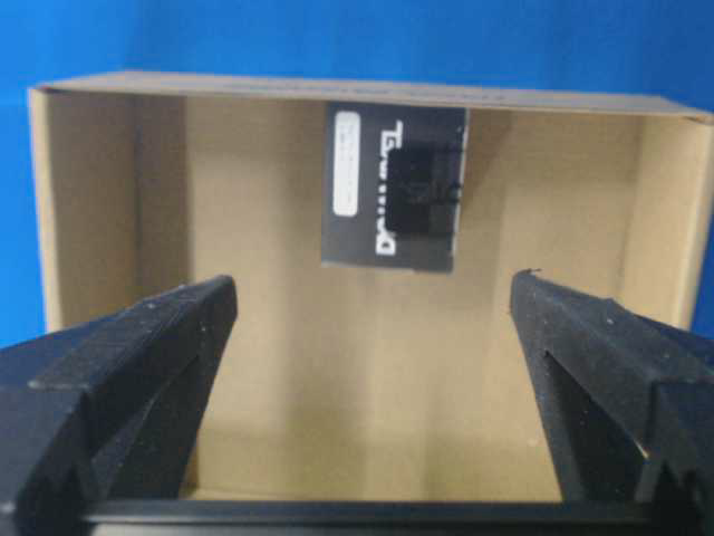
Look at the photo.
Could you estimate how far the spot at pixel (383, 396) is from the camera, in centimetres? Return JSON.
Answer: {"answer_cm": 32.4}
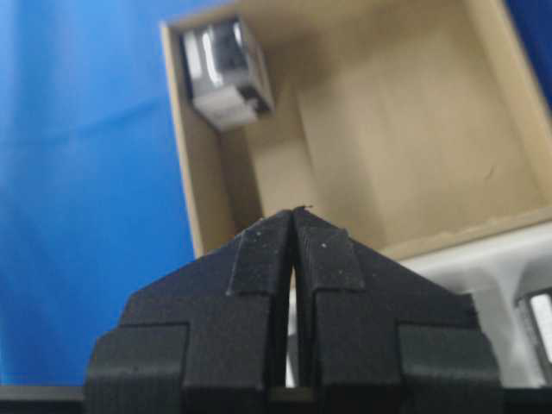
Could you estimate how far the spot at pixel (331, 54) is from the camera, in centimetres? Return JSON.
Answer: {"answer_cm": 42.7}
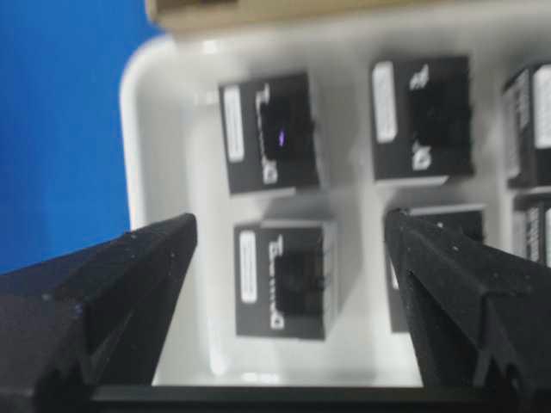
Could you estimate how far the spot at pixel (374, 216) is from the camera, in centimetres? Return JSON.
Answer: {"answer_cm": 32.3}
